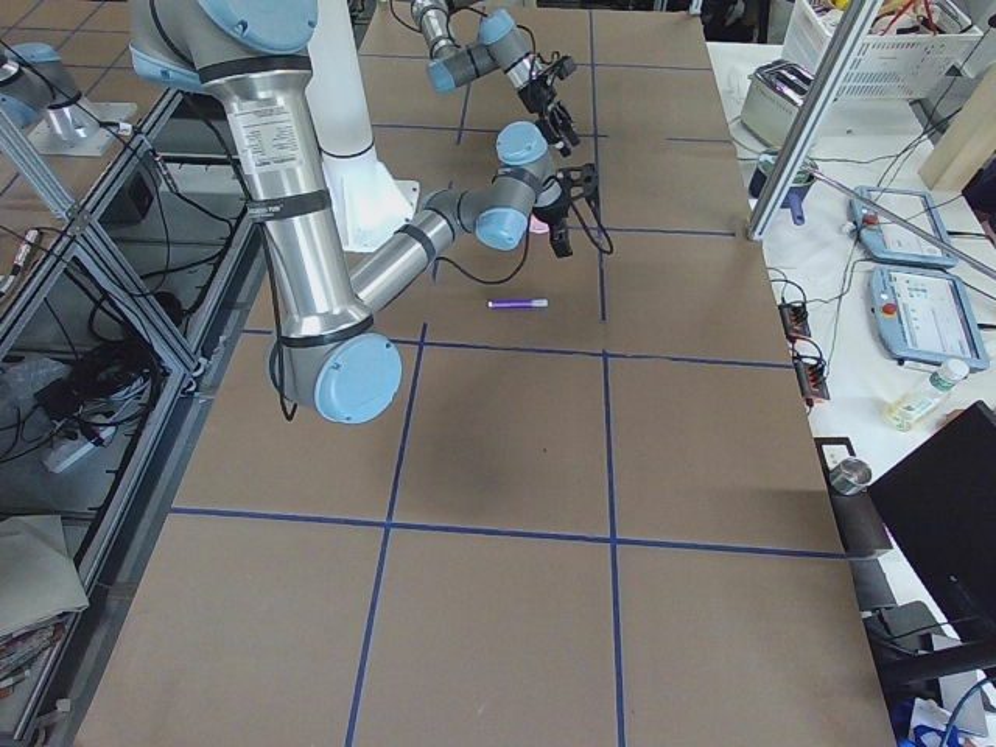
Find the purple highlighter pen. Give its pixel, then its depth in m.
(528, 304), 1.314 m
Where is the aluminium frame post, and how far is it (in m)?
(822, 106), 1.133 m
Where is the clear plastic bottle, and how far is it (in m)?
(906, 413), 1.210 m
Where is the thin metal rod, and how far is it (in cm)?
(970, 262), 149.3 cm
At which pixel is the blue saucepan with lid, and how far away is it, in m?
(806, 173), 1.629 m
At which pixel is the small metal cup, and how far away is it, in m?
(852, 476), 1.095 m
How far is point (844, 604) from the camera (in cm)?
94.9
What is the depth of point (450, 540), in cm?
100.8
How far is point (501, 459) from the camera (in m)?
1.096
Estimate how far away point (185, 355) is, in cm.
212.5
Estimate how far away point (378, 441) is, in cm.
112.0
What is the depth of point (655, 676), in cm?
89.0
